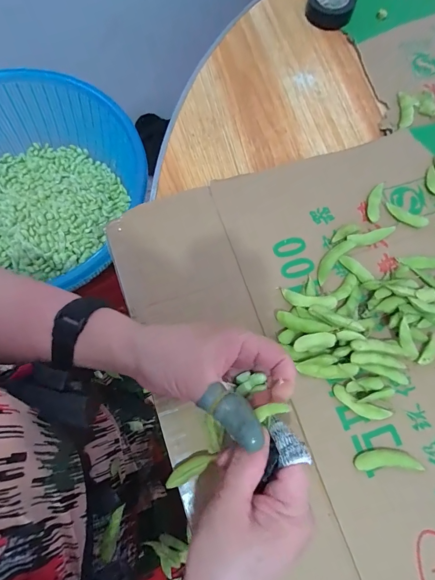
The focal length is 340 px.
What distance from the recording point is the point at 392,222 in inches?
14.18

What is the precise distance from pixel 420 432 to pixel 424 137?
31.9 centimetres

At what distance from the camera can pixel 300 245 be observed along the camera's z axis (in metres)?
0.351

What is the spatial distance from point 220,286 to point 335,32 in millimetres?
389

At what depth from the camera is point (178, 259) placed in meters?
0.337

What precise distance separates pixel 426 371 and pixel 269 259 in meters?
0.180

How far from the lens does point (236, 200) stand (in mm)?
362

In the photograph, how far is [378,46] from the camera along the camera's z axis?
1.505 feet

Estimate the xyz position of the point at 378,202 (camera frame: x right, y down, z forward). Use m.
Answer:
(0.170, -0.092, 0.367)

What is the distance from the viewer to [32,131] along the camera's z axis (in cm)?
63.6

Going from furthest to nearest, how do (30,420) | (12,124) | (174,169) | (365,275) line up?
(12,124)
(174,169)
(365,275)
(30,420)

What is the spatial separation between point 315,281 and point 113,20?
100.2 cm

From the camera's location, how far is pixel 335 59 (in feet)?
1.464

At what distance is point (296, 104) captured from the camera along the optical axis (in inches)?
16.62

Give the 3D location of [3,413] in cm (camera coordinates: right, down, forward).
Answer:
(-15.2, 8.8, 22.8)

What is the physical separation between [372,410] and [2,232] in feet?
2.020

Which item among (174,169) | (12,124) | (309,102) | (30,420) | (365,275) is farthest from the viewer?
(12,124)

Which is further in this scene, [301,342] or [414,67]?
[414,67]

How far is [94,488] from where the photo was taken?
0.345 m

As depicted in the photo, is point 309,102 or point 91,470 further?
point 309,102

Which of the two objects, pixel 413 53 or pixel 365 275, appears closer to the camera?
pixel 365 275

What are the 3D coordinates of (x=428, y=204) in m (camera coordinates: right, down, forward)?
(0.225, -0.091, 0.374)

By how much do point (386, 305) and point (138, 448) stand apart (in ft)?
1.371
